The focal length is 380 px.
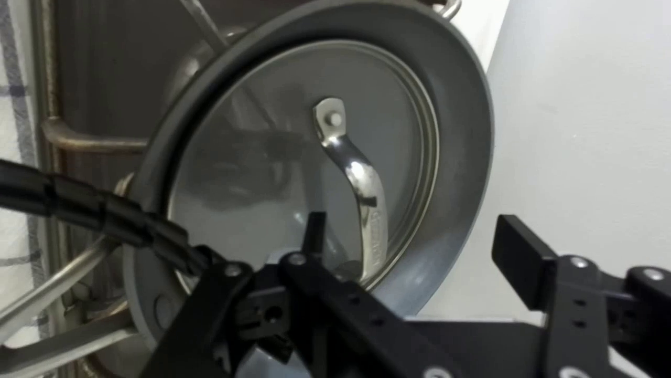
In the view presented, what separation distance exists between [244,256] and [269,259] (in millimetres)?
14

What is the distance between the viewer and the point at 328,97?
186 millimetres

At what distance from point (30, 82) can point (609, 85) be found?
0.357 meters

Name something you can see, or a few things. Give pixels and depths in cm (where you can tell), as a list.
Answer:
- curved steel handle (367, 195): 18.7 cm
- clear lid (251, 142)
- gray pan (466, 125): 23.2 cm

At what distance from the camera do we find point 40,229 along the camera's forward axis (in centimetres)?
17.5

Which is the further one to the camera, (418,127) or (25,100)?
(418,127)

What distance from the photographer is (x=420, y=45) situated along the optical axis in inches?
7.13

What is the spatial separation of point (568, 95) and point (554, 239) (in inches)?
4.66

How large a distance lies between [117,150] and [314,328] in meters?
0.115

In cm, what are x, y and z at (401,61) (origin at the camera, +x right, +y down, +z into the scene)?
(3.1, -6.4, 18.9)

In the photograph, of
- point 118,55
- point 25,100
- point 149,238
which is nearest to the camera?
point 149,238

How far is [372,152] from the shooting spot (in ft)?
0.755

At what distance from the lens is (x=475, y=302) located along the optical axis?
0.389 meters

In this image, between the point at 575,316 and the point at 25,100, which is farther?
the point at 25,100

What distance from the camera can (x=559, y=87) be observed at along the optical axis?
0.310 m

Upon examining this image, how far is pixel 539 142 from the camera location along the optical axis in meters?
0.324

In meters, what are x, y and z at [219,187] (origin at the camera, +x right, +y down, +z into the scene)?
(-0.055, -0.002, 0.181)

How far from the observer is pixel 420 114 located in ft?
0.755
